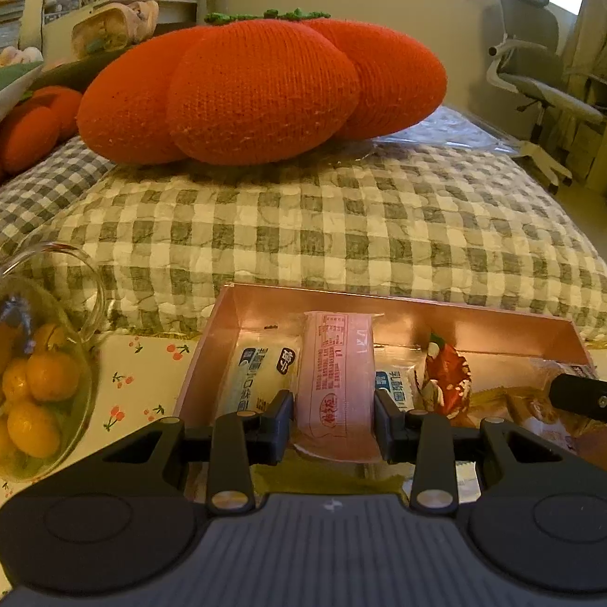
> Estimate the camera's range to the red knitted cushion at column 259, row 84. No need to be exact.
18 centimetres
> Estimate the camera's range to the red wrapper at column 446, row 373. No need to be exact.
19 centimetres
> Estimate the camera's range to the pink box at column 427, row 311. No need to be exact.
22 centimetres
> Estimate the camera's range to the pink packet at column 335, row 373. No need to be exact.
15 centimetres
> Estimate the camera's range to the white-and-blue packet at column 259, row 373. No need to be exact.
19 centimetres
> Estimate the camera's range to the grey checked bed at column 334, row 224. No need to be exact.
24 centimetres
